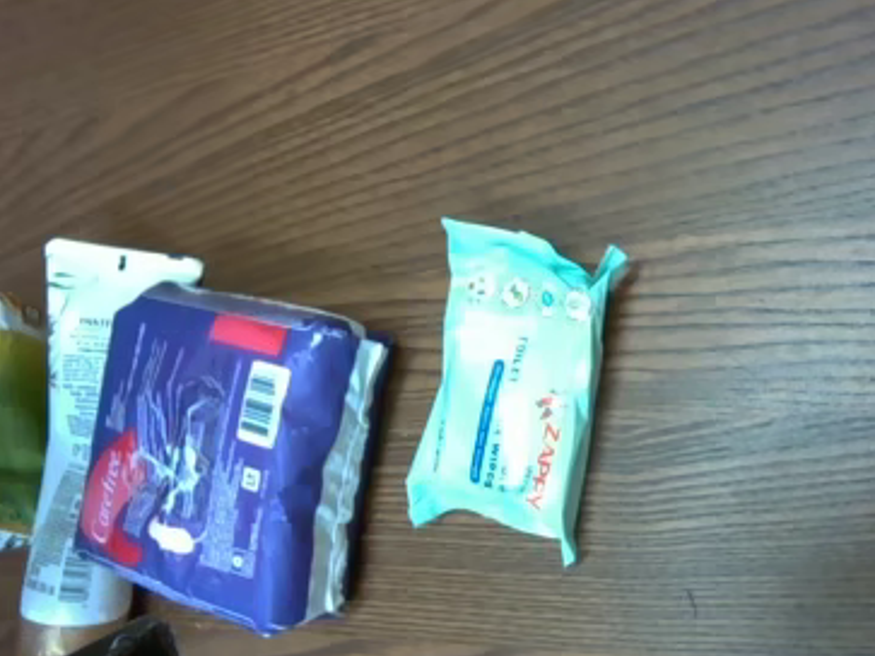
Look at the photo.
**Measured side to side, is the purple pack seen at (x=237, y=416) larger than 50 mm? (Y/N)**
Y

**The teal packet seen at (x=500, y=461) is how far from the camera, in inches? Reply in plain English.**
The distance between the lens and the teal packet seen at (x=500, y=461) is 12.0 in.

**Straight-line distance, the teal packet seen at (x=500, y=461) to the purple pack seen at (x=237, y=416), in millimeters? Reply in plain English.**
distance from the teal packet seen at (x=500, y=461) to the purple pack seen at (x=237, y=416) is roughly 109 mm

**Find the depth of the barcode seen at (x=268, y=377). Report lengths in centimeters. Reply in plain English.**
Seen from the camera, the barcode seen at (x=268, y=377) lies at a depth of 31.2 cm.

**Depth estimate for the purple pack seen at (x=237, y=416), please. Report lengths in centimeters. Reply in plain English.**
Along the camera's viewing axis, the purple pack seen at (x=237, y=416) is 31.6 cm out.

